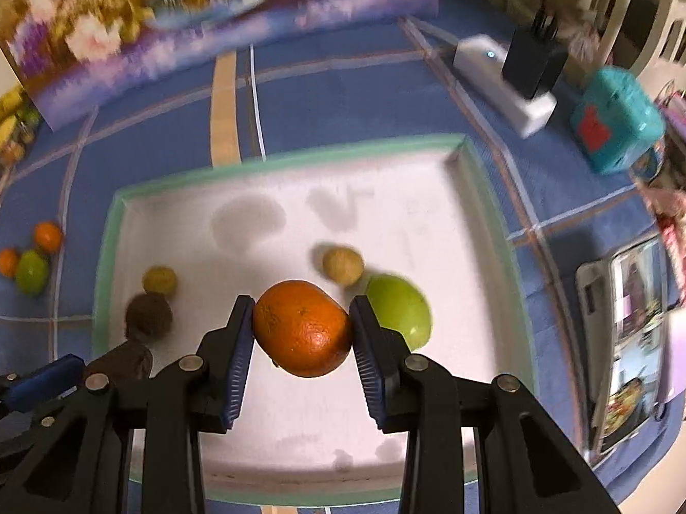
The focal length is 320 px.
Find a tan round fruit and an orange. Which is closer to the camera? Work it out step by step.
Tan round fruit: at (341, 261), depth: about 19.0 cm
Orange: at (301, 328), depth: about 9.6 cm
Compare the depths: 9.6 < 19.0
Answer: orange
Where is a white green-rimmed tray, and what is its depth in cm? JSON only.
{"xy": [416, 203], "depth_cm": 22.0}
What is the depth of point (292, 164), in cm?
22.7
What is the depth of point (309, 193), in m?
0.24
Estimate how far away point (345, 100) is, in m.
0.27
